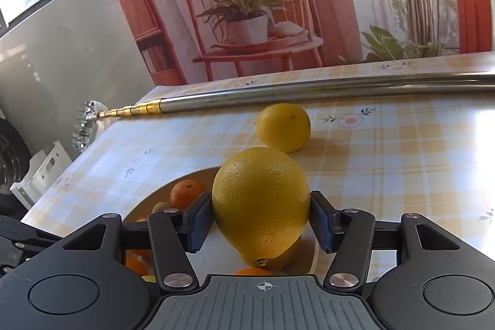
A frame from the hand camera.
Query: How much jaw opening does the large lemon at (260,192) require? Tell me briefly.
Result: Looks like 47 mm.
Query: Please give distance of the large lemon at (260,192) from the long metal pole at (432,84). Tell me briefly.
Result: It comes to 310 mm.
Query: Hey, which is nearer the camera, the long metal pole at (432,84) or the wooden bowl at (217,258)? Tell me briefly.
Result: That's the wooden bowl.
